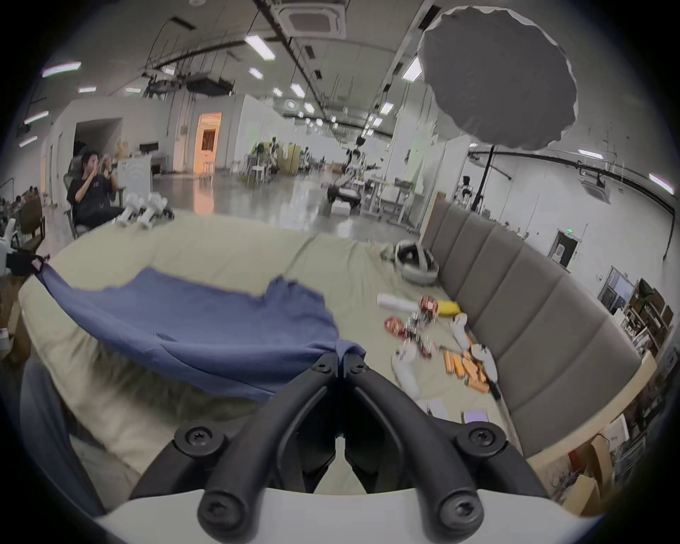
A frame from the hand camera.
Query: camera to pixel column 241, row 193 distance pls
Result: It's about 12.4 ft away.
Query: camera to pixel column 191, row 340 distance pls
Result: It's about 1.2 ft away.
Query: camera to pixel column 439, row 287 distance pls
Result: It's about 2.6 ft away.
